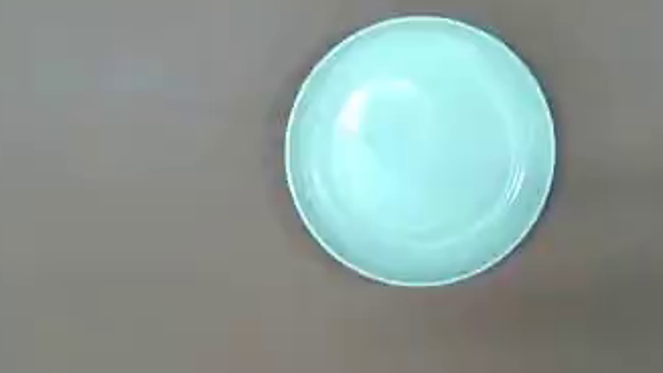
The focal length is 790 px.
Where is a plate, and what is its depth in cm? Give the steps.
Location: (418, 151)
Opposite edges: (284, 152), (556, 152)
Apparent span = 556 - 284 = 272 px
Physical span ≈ 20.2 cm
Distance = focal length · physical span / apparent span = 790 · 20.2 / 272 = 58.7 cm
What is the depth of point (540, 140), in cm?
58.5
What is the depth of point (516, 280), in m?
0.619
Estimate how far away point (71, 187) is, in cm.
61.6
